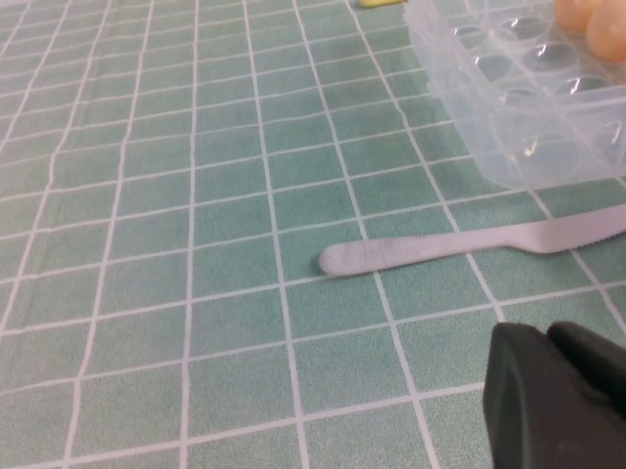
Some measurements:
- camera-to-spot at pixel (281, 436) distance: 24.4cm.
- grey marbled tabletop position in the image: Not in the image.
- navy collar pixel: No navy collar in this image.
